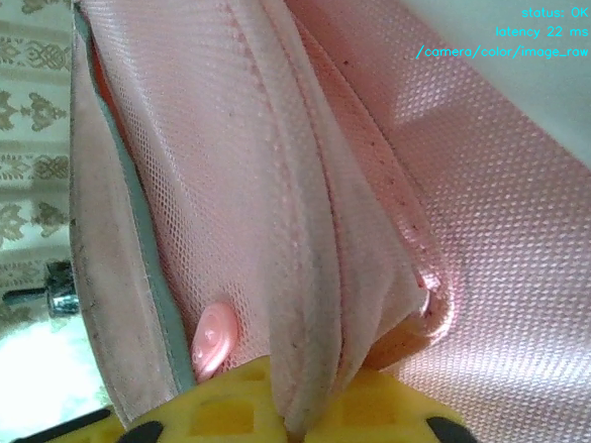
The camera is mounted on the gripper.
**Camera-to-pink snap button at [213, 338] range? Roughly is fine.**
4 inches.

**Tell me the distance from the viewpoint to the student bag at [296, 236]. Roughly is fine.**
3 inches.

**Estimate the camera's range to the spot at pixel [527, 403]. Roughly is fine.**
3 inches.

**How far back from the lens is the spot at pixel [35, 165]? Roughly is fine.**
20 inches.

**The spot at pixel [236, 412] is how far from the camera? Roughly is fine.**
3 inches.

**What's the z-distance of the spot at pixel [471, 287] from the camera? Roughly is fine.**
3 inches.

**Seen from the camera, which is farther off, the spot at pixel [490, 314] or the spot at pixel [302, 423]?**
The spot at pixel [490, 314].

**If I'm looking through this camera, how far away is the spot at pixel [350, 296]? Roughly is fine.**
3 inches.

